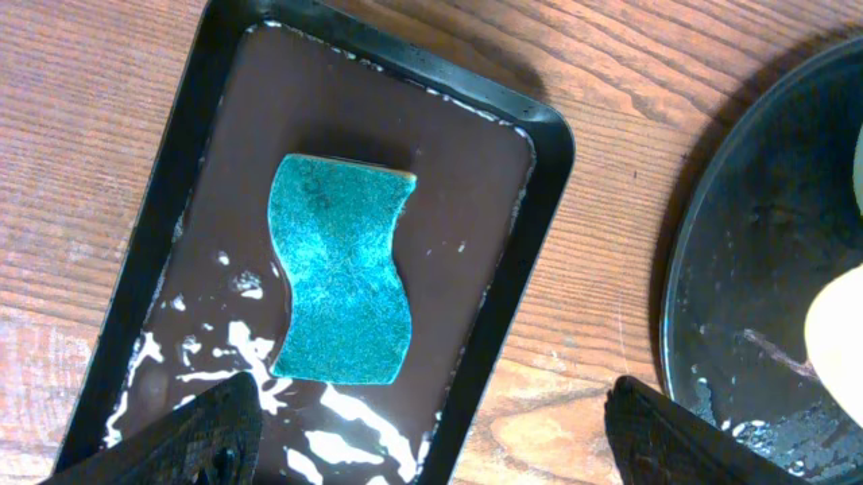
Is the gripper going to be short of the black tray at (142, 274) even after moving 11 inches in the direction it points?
No.
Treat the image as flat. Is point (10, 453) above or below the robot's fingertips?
In the image, point (10, 453) is below the robot's fingertips.
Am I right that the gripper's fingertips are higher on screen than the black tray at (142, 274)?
No.
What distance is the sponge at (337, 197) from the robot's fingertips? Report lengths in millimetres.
About 146 millimetres from the sponge at (337, 197).
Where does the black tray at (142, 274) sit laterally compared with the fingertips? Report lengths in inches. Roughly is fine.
Approximately 6 inches to the left.
